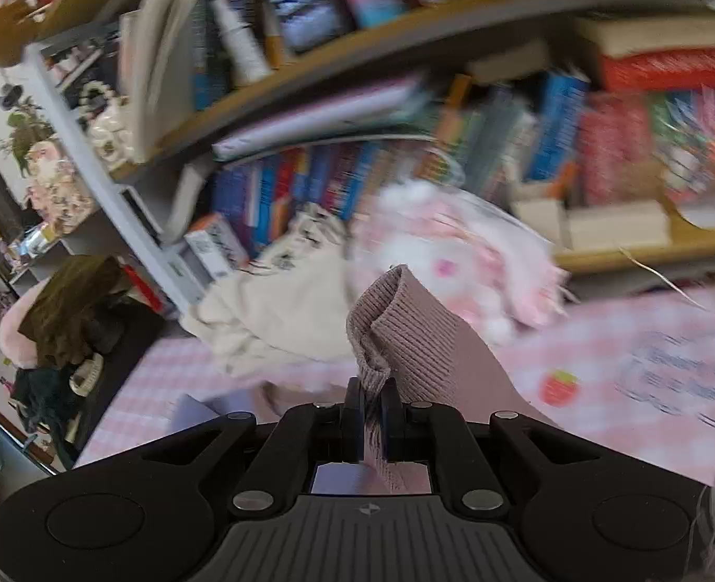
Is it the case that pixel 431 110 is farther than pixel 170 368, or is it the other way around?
pixel 170 368

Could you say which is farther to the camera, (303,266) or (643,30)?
(303,266)

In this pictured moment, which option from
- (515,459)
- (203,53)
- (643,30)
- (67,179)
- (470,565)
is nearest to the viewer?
(470,565)

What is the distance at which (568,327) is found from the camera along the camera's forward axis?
36.9 cm

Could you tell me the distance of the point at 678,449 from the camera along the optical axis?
21.8 centimetres

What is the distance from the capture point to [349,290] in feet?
1.492

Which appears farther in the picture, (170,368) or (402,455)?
(170,368)

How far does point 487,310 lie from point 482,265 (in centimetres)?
5.0

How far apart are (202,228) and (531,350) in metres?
0.464

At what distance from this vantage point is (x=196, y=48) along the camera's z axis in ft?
1.336

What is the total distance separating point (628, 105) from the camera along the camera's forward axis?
0.992ft

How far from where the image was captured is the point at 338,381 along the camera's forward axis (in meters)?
0.455

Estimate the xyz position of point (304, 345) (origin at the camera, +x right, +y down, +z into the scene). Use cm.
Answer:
(-6.8, 7.0, 50.1)

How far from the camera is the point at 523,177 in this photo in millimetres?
410

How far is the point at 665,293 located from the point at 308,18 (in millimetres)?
484

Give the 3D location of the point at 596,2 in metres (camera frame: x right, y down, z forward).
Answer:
(0.240, -0.293, 0.257)

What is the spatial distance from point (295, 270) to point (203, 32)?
34.8cm

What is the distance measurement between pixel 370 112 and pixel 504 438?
32.3 cm

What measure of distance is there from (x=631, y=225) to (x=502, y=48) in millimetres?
253

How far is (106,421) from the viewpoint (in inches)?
23.84

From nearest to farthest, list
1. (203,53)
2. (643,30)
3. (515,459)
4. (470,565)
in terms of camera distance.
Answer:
(470,565) < (515,459) < (643,30) < (203,53)

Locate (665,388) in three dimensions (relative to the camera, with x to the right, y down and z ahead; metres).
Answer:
(0.278, 0.087, 0.263)

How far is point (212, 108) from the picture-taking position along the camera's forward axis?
384 mm
